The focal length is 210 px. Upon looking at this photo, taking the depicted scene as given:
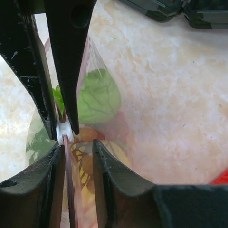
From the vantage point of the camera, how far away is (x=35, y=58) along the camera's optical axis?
0.270ft

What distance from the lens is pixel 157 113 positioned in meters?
0.413

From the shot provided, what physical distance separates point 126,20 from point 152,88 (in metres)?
0.149

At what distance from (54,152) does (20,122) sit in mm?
296

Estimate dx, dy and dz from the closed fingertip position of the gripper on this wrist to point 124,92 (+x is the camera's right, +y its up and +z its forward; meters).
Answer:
(0.046, 0.063, 0.262)

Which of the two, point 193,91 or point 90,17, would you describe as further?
point 193,91

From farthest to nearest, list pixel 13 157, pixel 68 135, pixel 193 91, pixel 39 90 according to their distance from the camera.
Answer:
pixel 193 91 → pixel 13 157 → pixel 68 135 → pixel 39 90

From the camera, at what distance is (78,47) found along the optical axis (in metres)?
0.085

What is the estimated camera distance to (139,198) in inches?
1.63

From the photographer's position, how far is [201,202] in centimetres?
3.4

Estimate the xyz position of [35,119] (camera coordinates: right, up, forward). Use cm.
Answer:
(-14.7, -1.1, 36.9)

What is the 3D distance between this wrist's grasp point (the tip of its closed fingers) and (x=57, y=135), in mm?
29

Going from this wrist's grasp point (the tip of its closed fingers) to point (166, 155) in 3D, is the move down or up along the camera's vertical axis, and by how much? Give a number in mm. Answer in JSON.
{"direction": "down", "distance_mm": 56}

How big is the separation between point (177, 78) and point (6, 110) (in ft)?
1.115

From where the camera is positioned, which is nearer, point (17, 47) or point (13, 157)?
point (17, 47)

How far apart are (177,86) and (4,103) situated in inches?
13.37

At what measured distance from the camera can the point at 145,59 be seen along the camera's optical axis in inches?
16.65

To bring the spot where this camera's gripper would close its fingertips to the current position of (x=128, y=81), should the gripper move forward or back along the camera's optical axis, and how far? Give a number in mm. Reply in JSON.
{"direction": "forward", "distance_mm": 265}

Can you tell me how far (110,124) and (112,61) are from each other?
128 millimetres

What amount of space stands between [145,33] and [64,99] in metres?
0.369

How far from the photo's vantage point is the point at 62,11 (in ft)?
0.234

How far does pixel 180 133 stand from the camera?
1.360 ft

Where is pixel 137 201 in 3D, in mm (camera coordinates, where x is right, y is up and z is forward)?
(4, -18, 42)

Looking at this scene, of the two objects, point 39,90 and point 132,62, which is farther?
point 132,62

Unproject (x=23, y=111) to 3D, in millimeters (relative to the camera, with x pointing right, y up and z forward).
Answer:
(-173, 5, 374)

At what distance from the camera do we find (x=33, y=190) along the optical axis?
0.199 ft

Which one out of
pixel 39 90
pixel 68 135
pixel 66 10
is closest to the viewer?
pixel 66 10
